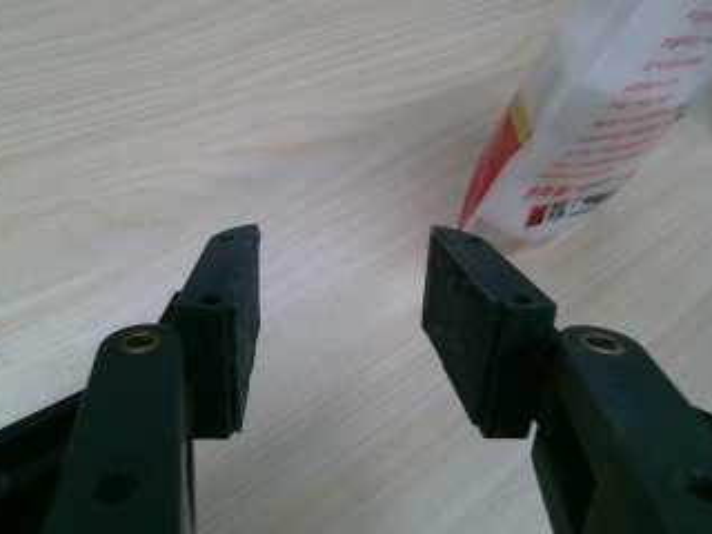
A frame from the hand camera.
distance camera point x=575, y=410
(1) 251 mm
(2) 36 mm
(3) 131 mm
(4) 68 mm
(4) 68 mm
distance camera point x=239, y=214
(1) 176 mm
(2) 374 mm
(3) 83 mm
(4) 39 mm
(1) 176 mm
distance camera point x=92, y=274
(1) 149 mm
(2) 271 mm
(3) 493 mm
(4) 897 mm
(1) 149 mm
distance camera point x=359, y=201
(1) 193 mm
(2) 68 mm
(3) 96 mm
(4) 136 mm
(1) 193 mm
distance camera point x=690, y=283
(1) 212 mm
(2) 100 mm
(1) 212 mm
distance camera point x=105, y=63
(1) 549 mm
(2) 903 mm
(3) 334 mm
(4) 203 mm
(4) 203 mm
